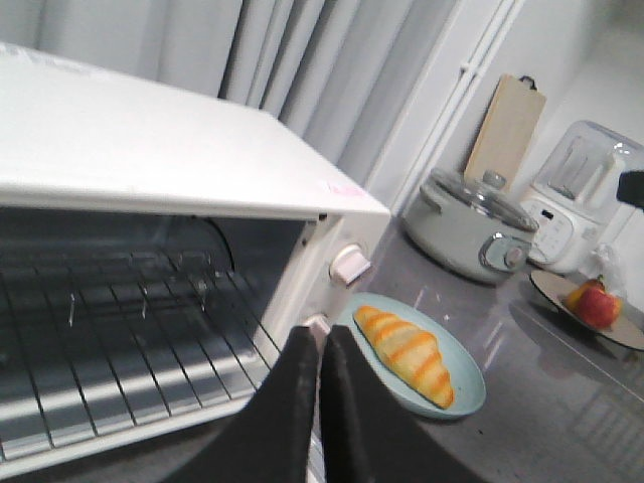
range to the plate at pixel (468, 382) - 61.8 cm
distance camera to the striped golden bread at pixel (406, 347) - 57.2 cm
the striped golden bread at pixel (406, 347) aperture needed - 6.2 cm
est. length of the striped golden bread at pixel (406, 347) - 14.2 cm
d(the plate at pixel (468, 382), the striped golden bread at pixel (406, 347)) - 11.1 cm
